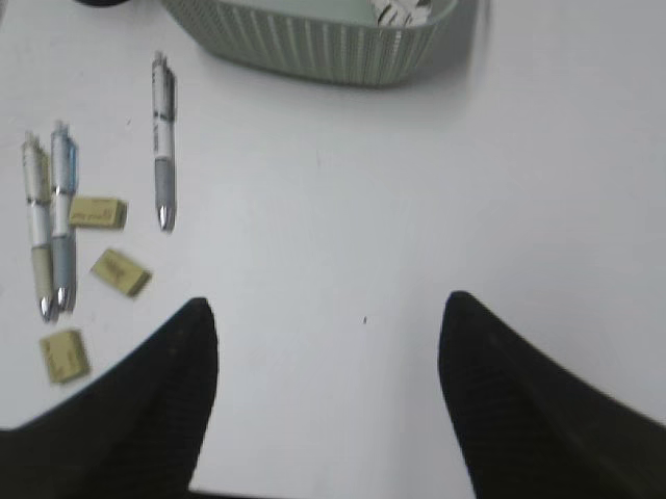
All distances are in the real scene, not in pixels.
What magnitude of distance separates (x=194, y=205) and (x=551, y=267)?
24.8 cm

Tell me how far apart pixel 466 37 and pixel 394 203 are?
0.466 ft

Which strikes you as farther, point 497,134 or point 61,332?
point 497,134

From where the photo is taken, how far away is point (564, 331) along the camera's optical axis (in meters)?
0.335

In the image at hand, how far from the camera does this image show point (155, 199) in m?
0.358

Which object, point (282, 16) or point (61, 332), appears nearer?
point (282, 16)

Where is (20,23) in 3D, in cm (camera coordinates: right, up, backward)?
(-24.1, 15.8, -39.2)

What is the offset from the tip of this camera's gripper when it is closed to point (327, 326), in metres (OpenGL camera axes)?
(-0.004, -0.039, -0.217)

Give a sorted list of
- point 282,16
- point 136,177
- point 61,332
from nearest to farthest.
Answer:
point 282,16, point 61,332, point 136,177

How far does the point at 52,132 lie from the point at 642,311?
1.384 ft

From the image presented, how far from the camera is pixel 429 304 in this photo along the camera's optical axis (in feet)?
1.117

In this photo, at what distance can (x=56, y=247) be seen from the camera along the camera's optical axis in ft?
1.131

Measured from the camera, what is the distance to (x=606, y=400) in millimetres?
78

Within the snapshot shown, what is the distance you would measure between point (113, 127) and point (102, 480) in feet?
1.159

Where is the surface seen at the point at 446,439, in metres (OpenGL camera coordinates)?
(0.070, -0.131, -0.321)

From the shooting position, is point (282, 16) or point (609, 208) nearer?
point (282, 16)

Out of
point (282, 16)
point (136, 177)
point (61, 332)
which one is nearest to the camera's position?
point (282, 16)

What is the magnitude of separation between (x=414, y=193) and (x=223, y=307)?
0.502 ft

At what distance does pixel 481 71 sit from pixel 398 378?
0.231m

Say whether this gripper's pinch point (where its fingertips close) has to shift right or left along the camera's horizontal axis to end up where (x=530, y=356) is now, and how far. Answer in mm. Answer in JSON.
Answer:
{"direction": "right", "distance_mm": 35}

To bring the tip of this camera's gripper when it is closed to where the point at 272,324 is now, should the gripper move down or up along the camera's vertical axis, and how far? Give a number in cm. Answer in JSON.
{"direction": "down", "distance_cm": 3.7}

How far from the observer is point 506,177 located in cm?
36.1

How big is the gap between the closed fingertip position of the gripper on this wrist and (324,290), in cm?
22.3

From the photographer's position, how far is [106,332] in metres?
0.340

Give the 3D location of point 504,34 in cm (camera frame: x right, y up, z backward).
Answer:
(12.7, 14.8, -38.9)

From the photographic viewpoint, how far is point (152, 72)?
382 millimetres

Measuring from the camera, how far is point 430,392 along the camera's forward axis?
0.327m
